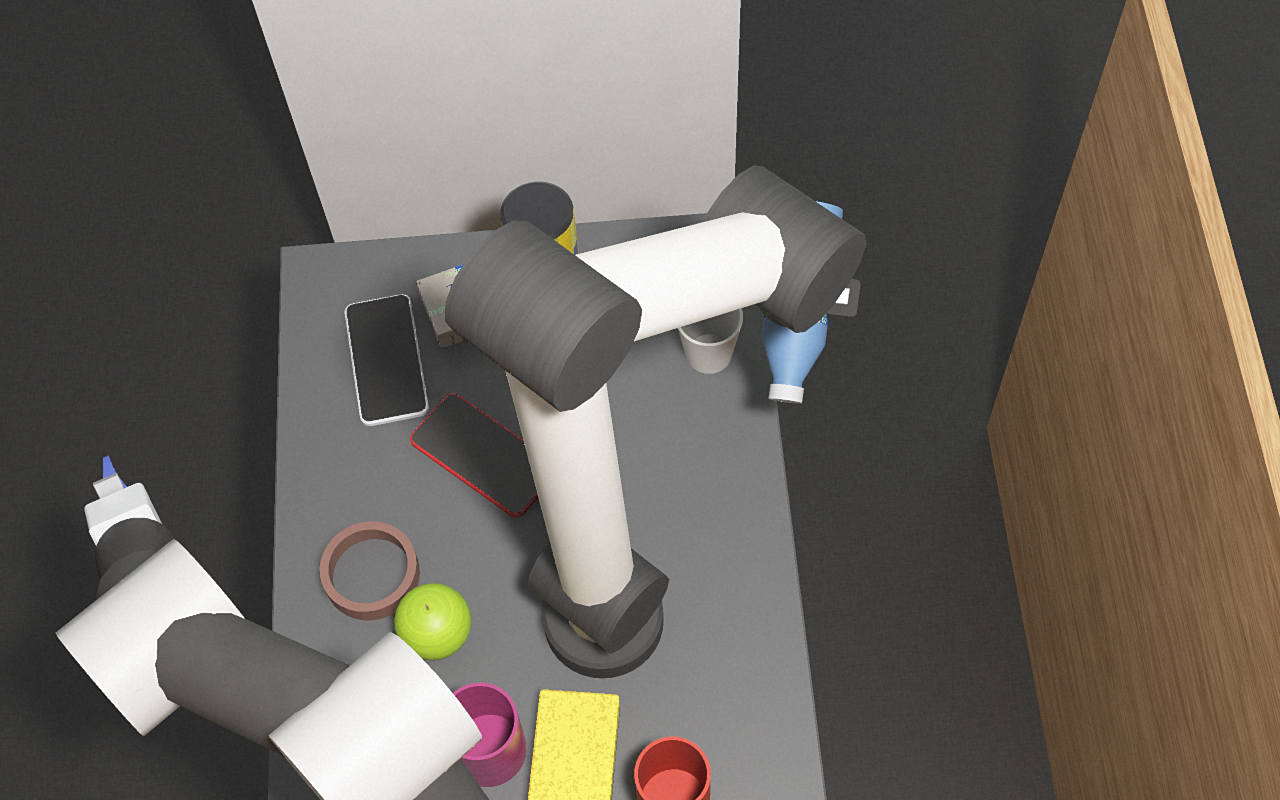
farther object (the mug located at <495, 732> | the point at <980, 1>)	the point at <980, 1>
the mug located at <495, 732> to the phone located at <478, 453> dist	0.9 ft
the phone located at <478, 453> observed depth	5.7 ft
